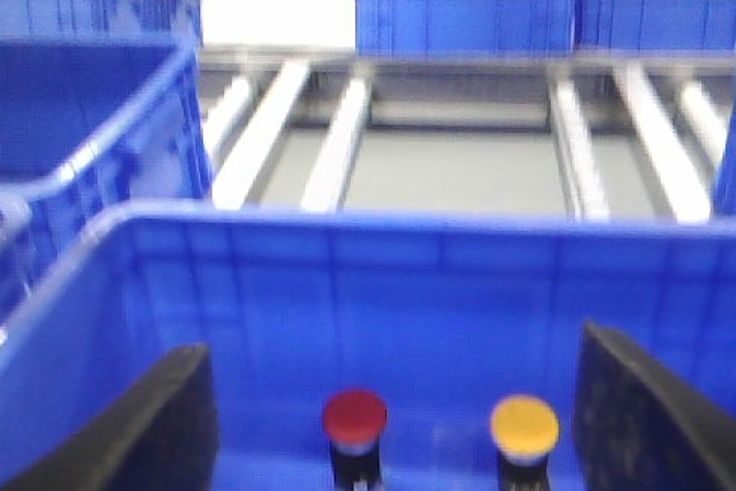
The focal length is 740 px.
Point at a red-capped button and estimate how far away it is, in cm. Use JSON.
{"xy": [355, 414], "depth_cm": 43.2}
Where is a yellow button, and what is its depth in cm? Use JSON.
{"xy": [523, 419], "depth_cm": 42.2}
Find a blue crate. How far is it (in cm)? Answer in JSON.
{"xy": [408, 15], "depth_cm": 145.2}
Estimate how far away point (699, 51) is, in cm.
173.2
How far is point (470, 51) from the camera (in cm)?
146.3
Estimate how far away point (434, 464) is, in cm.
49.0
